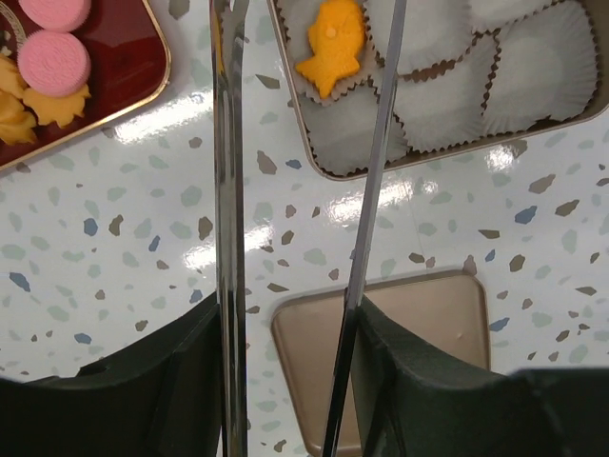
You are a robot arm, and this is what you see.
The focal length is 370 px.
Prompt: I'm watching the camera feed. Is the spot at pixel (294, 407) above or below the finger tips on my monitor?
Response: The spot at pixel (294, 407) appears below the finger tips in the photo.

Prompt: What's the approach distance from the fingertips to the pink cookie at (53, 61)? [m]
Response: 0.168 m.

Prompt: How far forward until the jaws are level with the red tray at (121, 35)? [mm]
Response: Approx. 191 mm.

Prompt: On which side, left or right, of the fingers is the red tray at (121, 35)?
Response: Left, as far as I can tell.

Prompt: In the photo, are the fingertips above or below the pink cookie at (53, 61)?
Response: The fingertips appear below the pink cookie at (53, 61) in the photo.

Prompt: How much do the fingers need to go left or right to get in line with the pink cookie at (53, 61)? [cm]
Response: Close to 16.2 cm to the left.

